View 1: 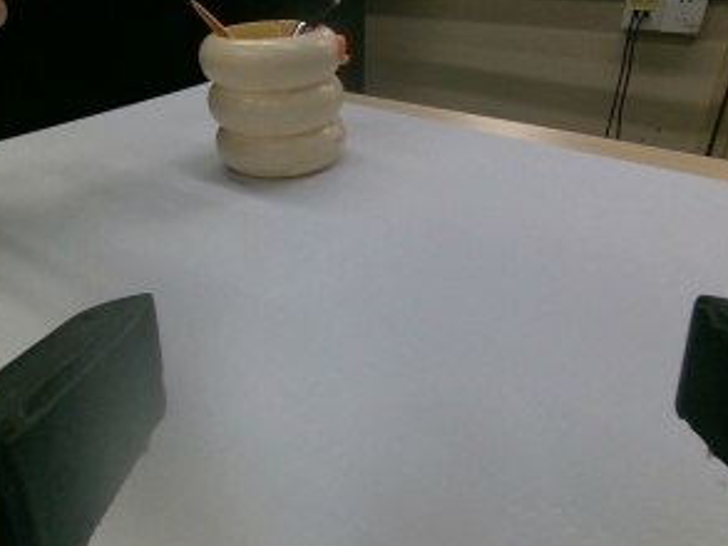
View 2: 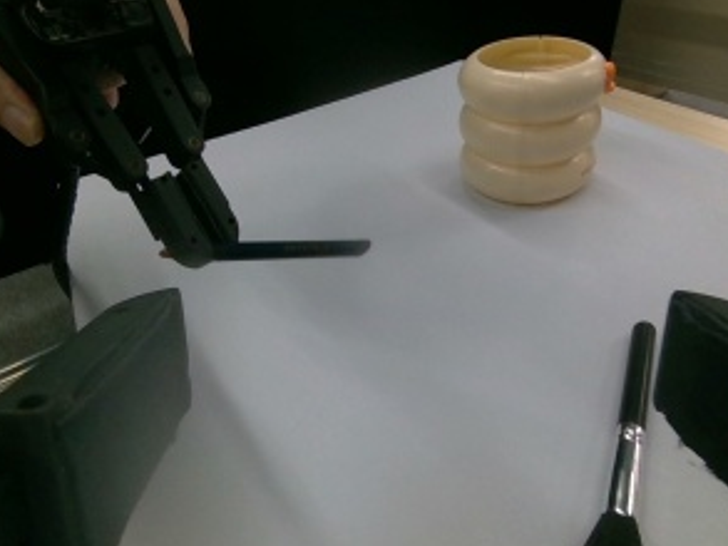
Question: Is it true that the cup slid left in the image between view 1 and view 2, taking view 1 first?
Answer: No.

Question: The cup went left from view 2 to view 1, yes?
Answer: Yes.

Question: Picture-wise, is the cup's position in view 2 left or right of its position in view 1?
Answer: Right.

